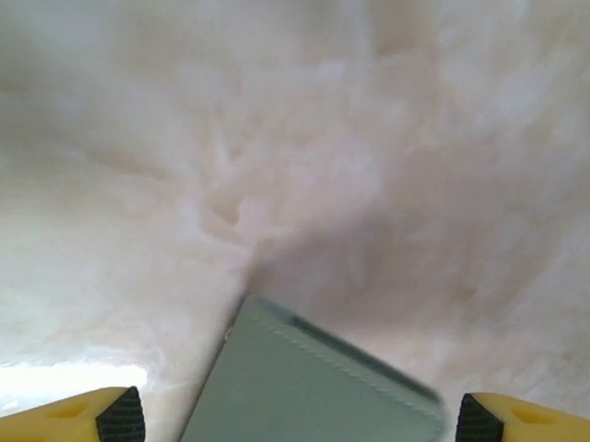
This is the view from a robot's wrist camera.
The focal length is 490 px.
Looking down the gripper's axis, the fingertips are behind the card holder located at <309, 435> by 4.0 centimeters.
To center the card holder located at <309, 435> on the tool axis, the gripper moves 0.3 centimeters right and 5.1 centimeters down.
